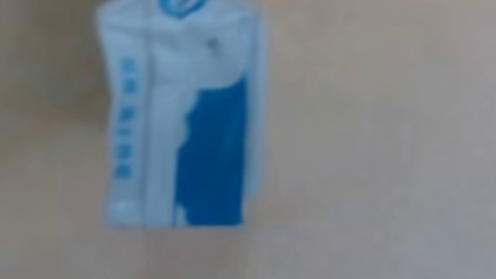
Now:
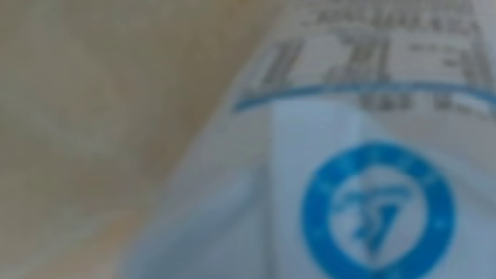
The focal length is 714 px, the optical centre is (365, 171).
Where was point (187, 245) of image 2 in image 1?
[118, 6]
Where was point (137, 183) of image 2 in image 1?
[41, 106]
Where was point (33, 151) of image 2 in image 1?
out of view
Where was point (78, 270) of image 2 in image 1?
out of view
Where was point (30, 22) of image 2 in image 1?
out of view
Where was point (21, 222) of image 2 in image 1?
out of view
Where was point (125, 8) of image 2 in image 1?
out of view
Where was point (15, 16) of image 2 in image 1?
out of view
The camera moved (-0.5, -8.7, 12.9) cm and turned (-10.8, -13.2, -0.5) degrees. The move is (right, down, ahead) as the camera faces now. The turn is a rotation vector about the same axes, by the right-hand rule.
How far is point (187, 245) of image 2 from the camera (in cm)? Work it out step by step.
In image 1: (118, 6)
Lens distortion: small
With the camera's turn undone = (118, 6) rotated by (10.8, 13.2, 0.5) degrees = (284, -133)
Parallax in y = -133 - 245 = -378 px
Pixels from centre = -133 - 171 = -304 px
Depth = (focal length · move down - pixels from centre · move ahead) / parallax = (714 · (-8.7) - (-304) · 12.9) / (-378) = (-6211.8 - (-3921.6)) / (-378) = -2290.2 / (-378) = 6.1 cm
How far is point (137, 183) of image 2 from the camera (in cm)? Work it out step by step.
In image 1: (41, 106)
Lens distortion: small
With the camera's turn undone = (41, 106) rotated by (10.8, 13.2, 0.5) degrees = (218, -26)
Parallax in y = -26 - 183 = -209 px
Pixels from centre = -26 - 171 = -197 px
Depth = (focal length · move down - pixels from centre · move ahead) / parallax = (714 · (-8.7) - (-197) · 12.9) / (-209) = (-6211.8 - (-2541.3)) / (-209) = -3670.5 / (-209) = 17.6 cm
